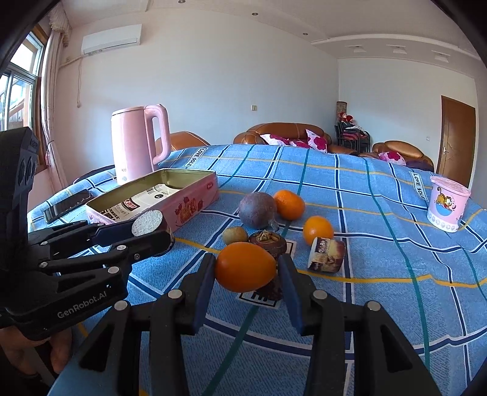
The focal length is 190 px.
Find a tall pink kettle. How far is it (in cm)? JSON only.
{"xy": [136, 158], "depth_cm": 42.6}
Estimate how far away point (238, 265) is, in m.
0.106
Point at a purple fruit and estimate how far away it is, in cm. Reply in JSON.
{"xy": [257, 209], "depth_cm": 21.7}
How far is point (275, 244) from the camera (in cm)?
18.1
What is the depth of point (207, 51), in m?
1.855
